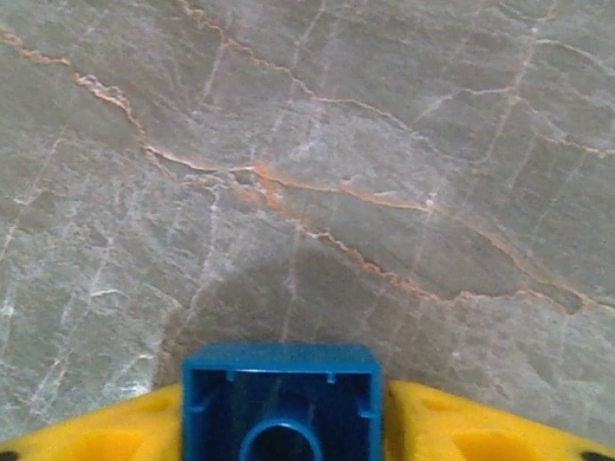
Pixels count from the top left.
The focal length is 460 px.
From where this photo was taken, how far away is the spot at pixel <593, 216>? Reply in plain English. From the viewpoint of this photo, the spot at pixel <593, 216> is 9.7 cm away.
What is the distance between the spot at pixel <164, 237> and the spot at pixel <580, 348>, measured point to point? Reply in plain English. As the crow flies, the spot at pixel <164, 237> to the spot at pixel <580, 348> is 8.9 cm.
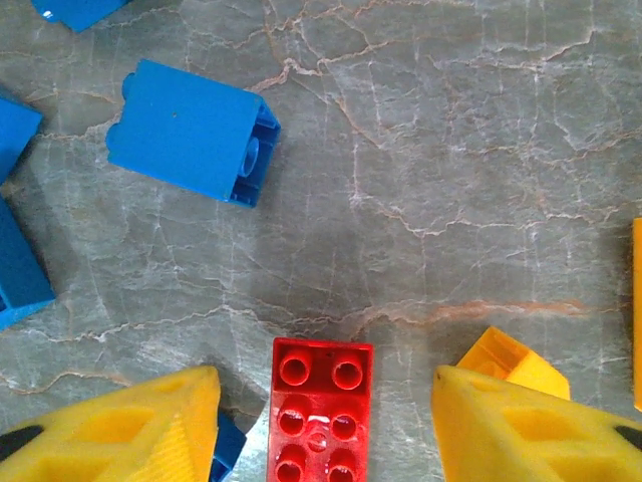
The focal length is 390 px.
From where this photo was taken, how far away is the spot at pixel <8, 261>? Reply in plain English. From the viewpoint of this photo, the spot at pixel <8, 261> is 13.2 cm away.
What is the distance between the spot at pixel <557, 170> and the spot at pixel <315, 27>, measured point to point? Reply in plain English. As the crow flies, the spot at pixel <557, 170> to the spot at pixel <315, 27> is 9.9 cm.
